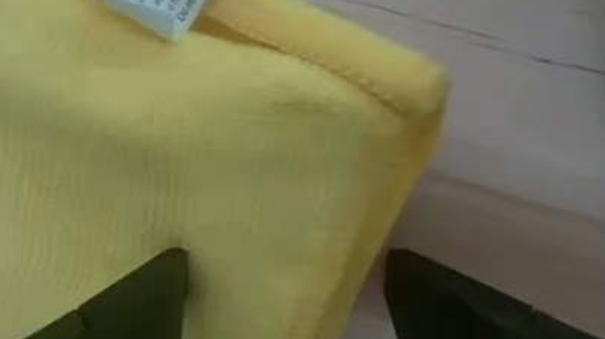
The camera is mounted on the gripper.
Checking: how far is point (70, 243) from my camera right now? No need to be exact. Don't use digits.

Eleven centimetres.

Let me know the depth of point (8, 180). No need to be exact. Don't use digits.

Eleven centimetres.

What is the distance between the camera and point (430, 44)? No need to be exact. Don't use digits.

Eleven centimetres.

Can you measure point (70, 243) to point (316, 59)? No need to be exact. Don't use digits.

Seven centimetres.

Depth to point (136, 160), please. No need to be exact. Don't use digits.

Ten centimetres.

Can you tell how far point (316, 59) is from the camera? No need to be exact. Don't use digits.

Ten centimetres.

Any idea how far point (186, 226) is from point (8, 180)? No need to be exact. Don't use digits.

Four centimetres.

depth from camera for point (208, 92)
No need to be exact. Don't use digits.

Ten centimetres.

